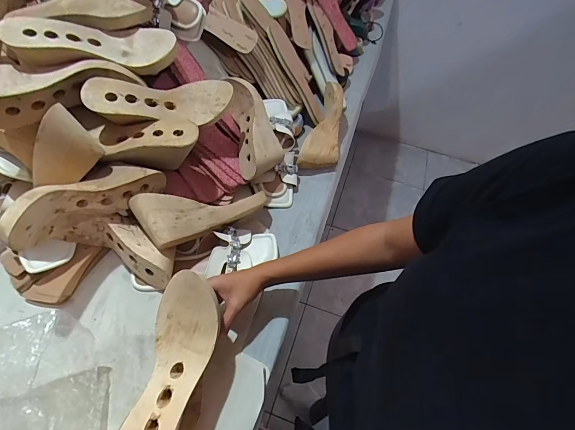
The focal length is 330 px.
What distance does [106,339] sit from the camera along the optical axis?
19.50 inches

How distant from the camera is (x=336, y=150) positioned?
707mm

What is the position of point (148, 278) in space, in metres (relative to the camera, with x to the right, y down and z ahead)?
(-0.225, 0.103, 0.529)

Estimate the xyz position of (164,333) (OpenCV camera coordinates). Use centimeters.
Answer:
(-15.8, 15.3, 41.8)

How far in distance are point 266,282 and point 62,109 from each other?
37.6 centimetres

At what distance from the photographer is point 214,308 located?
42.3cm

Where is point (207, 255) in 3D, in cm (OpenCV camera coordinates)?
(-14.3, 7.3, 57.9)

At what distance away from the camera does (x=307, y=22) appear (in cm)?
78.8

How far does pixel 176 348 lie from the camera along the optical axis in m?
0.41

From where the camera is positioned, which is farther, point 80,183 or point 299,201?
point 299,201

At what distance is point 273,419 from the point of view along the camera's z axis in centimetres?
110.0

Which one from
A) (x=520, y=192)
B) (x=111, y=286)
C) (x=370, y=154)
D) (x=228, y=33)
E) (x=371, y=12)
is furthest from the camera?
(x=370, y=154)

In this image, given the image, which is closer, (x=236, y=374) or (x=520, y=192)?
(x=520, y=192)

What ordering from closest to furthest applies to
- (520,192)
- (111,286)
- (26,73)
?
(520,192) → (26,73) → (111,286)

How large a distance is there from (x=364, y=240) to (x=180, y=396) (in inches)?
11.63

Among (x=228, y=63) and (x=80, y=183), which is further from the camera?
(x=228, y=63)

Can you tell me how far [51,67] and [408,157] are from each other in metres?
1.63

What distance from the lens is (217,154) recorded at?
0.62 m

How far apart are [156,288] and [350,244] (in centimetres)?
32.8

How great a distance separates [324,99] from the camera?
82.2cm

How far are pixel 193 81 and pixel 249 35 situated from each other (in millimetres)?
159

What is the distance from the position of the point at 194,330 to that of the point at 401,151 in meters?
1.62

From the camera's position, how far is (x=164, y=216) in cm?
51.2
